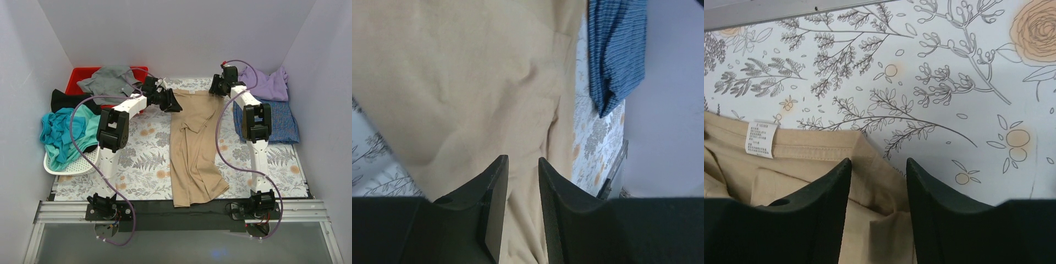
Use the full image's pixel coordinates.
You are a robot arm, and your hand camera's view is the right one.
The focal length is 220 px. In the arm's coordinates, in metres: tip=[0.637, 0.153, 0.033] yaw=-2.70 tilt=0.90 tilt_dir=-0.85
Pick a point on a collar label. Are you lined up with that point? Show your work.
Collar label: at (761, 139)
Where the gripper would land if lowered vertically: (881, 161)
Gap right in the image ≈ -0.113 m
Gap up in the image ≈ 0.015 m
Image right, in the arm's axes = (cos(yaw), sin(yaw)) = (cos(-2.70), sin(-2.70)) = (-0.904, -0.427)
Image up, in the arm's axes = (-sin(yaw), cos(yaw)) = (0.427, -0.904)
Move = gap right × image right + gap up × image up = -0.113 × (-0.904, -0.427) + 0.015 × (0.427, -0.904) = (0.109, 0.035) m
New position = tip + move = (0.637, 0.153) + (0.109, 0.035) = (0.746, 0.188) m
Distance to move = √(0.109² + 0.035²) = 0.114 m
Lined up (within 0.02 m)? 0.114 ≥ 0.02, so no
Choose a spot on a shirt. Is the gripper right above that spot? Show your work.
Shirt: at (803, 166)
Where the gripper would land if lowered vertically: (881, 161)
Gap right in the image ≈ -0.070 m
Gap up in the image ≈ -0.007 m
Image right, in the arm's axes = (cos(yaw), sin(yaw)) = (cos(-2.70), sin(-2.70)) = (-0.904, -0.427)
Image up, in the arm's axes = (-sin(yaw), cos(yaw)) = (0.427, -0.904)
Move = gap right × image right + gap up × image up = -0.070 × (-0.904, -0.427) + (-0.007) × (0.427, -0.904) = (0.060, 0.036) m
New position = tip + move = (0.637, 0.153) + (0.060, 0.036) = (0.697, 0.189) m
Distance to move = √(0.060² + 0.036²) = 0.070 m
Lined up (within 0.02 m)? 0.070 ≥ 0.02, so no
